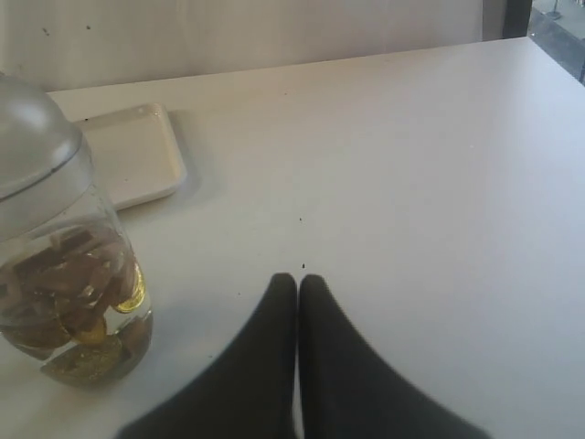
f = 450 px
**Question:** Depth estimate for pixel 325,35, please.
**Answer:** Approximately 63.0 cm.

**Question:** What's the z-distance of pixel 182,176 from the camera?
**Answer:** Approximately 45.0 cm.

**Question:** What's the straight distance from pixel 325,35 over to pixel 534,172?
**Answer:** Somewhere around 35.4 cm.

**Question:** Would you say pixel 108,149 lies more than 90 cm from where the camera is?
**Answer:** Nope

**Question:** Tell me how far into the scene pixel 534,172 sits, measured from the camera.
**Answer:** Roughly 39.2 cm from the viewpoint.

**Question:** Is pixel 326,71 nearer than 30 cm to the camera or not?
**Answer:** Nope

